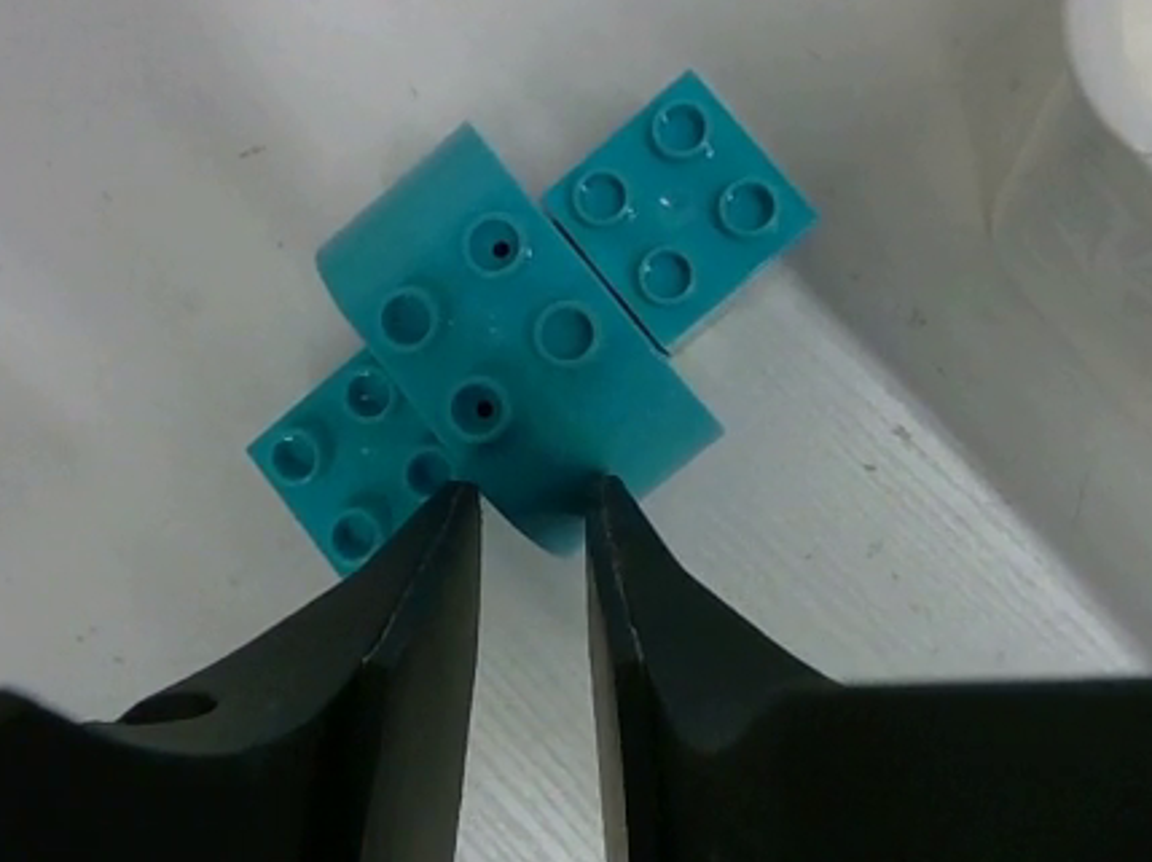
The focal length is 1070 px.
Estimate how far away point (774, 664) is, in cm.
8.3
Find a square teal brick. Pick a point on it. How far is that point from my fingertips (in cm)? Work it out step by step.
Where the fingertips would meet: at (531, 502), depth ≈ 14.9 cm
Square teal brick: at (680, 208), depth ≈ 16.0 cm
Forward = object depth - fingertip depth = 16.0 - 14.9 = 1.1 cm
Right of the fingertips ≈ 2.2 cm
Down from the fingertips ≈ -4.3 cm
Distance = √(forward² + right² + down²) = √(1.1² + 2.2² + (-4.3)²) = 5.0 cm
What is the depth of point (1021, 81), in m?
0.18
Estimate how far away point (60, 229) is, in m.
0.21
